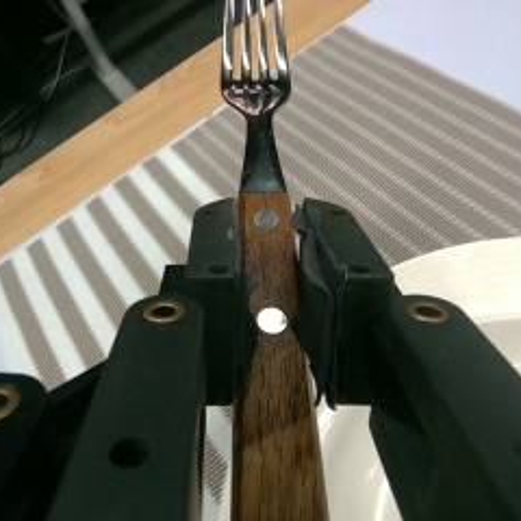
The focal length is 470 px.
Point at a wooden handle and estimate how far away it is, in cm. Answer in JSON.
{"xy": [278, 483], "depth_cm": 8.0}
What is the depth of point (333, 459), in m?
0.160
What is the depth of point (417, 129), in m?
0.260
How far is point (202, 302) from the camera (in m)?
0.084
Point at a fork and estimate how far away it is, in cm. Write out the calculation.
Location: (257, 92)
Edge pixels: (224, 96), (287, 96)
Size in pixels = 287 − 224 = 63 px
Actual size ≈ 2.0 cm
Distance = focal length × actual size / size in pixels = 470 × 2.0 / 63 = 14.9 cm
